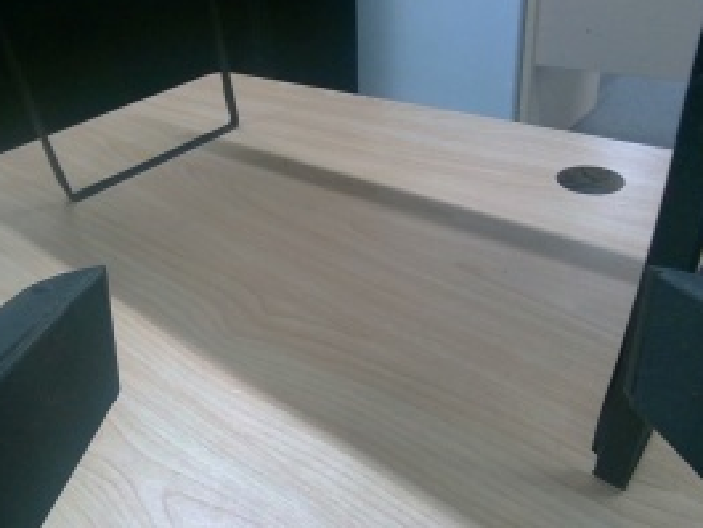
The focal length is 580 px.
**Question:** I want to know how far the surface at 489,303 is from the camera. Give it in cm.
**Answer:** 43 cm

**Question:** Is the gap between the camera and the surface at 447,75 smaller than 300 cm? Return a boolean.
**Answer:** true

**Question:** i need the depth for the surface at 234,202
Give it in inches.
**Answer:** 24 in

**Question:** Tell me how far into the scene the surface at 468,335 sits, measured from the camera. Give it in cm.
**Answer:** 40 cm

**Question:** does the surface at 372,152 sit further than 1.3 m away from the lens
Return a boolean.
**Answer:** false

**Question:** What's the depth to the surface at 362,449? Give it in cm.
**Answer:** 32 cm

